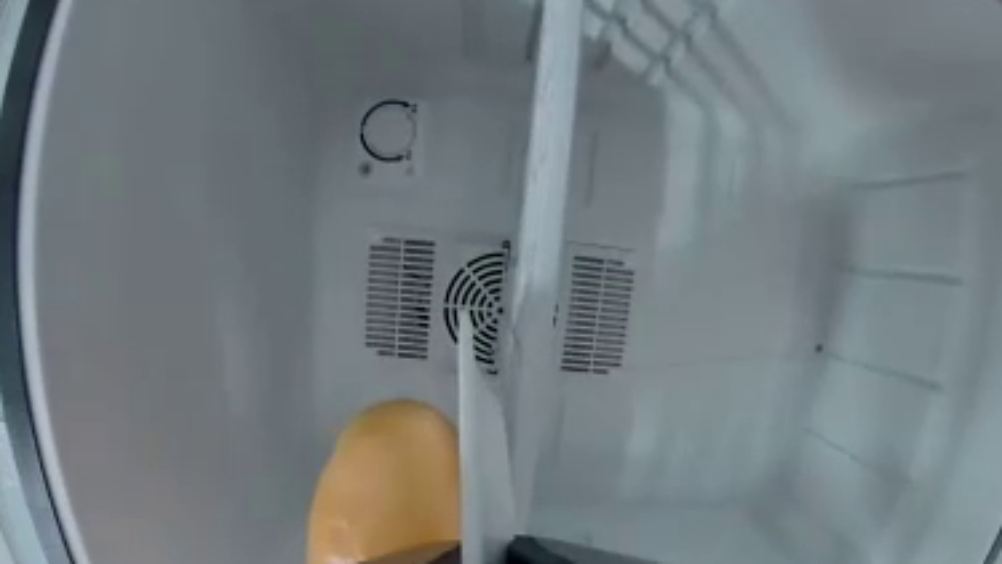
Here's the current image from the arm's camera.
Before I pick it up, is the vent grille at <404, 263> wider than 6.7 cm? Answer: No
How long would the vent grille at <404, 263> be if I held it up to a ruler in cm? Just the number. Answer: 8.5
